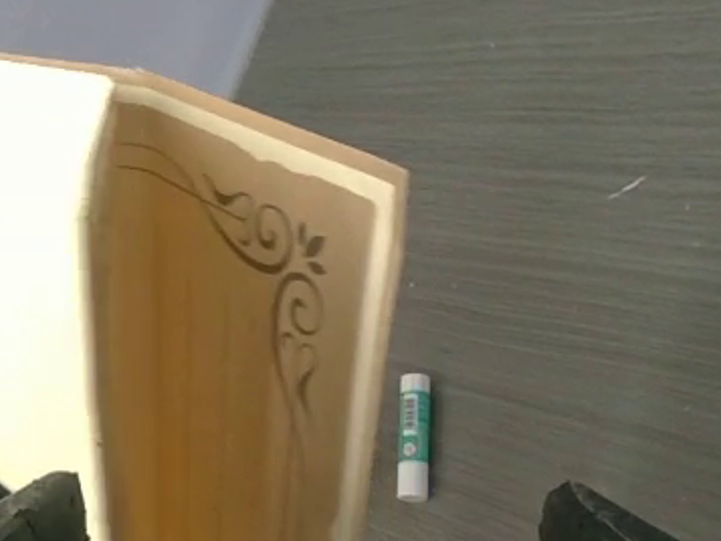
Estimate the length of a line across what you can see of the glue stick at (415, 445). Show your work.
Physical size ≈ 8.3 cm
Endpoints: (415, 374), (415, 501)
Apparent size = 501 − 374 = 127 px
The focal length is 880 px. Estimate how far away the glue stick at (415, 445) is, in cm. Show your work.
Distance from the camera = focal length × physical size ÷ apparent size = 880 × 8.3 ÷ 127 = 57.5 cm
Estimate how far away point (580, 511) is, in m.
0.129
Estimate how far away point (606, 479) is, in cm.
48.5
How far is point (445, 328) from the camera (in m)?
0.588
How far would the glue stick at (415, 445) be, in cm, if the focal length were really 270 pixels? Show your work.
Distance from the camera = focal length × physical size ÷ apparent size = 270 × 8.3 ÷ 127 = 17.6 cm
